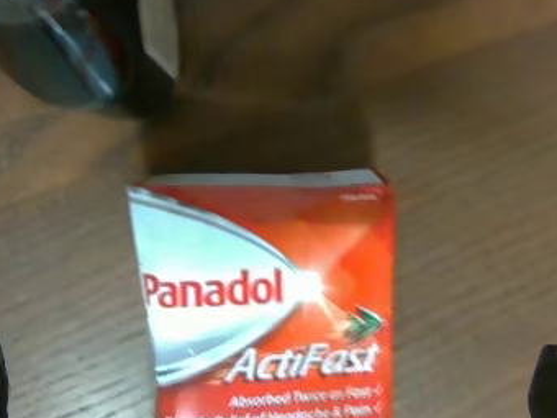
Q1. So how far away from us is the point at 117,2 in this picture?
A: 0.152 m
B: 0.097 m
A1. B

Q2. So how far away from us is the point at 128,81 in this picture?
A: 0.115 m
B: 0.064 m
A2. A

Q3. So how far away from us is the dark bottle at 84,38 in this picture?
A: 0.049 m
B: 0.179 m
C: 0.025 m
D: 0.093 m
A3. D

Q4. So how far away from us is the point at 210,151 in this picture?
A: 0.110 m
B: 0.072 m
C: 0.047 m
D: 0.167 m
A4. D

